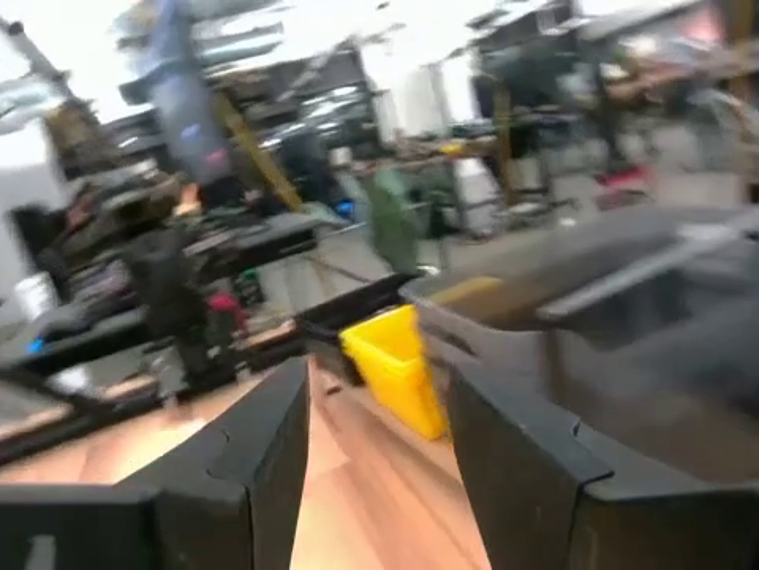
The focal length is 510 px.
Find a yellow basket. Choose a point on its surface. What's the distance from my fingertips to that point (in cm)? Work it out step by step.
Where the fingertips would meet: pixel (386, 375), depth ≈ 10.9 cm
Yellow basket: pixel (369, 347), depth ≈ 41.4 cm
Ahead = object depth - fingertip depth = 41.4 - 10.9 = 30.5 cm
Right of the fingertips ≈ 1.6 cm
Down from the fingertips ≈ 2.9 cm
Straight-line distance = √(ahead² + right² + down²) = √(30.5² + 1.6² + 2.9²) = 30.7 cm
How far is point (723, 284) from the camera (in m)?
0.251
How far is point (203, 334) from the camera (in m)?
0.711
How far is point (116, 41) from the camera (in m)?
4.091
